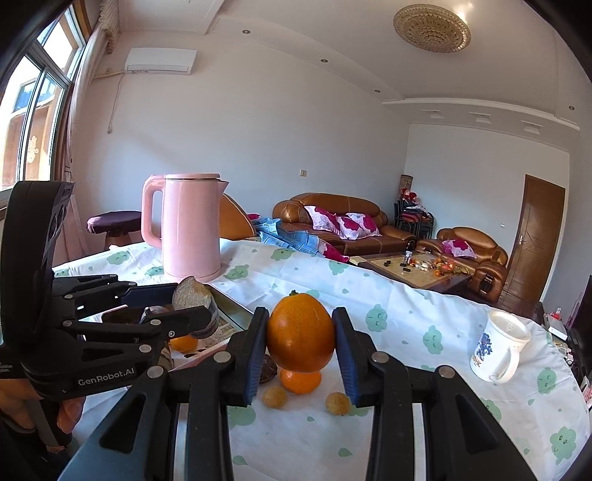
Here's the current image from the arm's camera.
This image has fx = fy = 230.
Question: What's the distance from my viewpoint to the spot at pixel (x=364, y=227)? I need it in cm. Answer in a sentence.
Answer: The distance between the lens and the spot at pixel (x=364, y=227) is 294.5 cm.

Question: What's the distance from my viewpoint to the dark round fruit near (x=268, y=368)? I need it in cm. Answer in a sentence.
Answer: The distance between the lens and the dark round fruit near (x=268, y=368) is 23.9 cm.

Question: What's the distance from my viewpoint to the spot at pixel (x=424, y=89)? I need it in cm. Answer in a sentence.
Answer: The distance between the lens and the spot at pixel (x=424, y=89) is 243.4 cm.

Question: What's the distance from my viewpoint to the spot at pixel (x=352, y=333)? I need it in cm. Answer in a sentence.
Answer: The distance between the lens and the spot at pixel (x=352, y=333) is 9.2 cm.

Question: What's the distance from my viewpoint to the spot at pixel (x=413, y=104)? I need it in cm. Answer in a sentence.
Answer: The distance between the lens and the spot at pixel (x=413, y=104) is 295.2 cm.

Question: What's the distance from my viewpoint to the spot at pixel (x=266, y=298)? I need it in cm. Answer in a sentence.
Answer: The distance between the lens and the spot at pixel (x=266, y=298) is 43.5 cm.

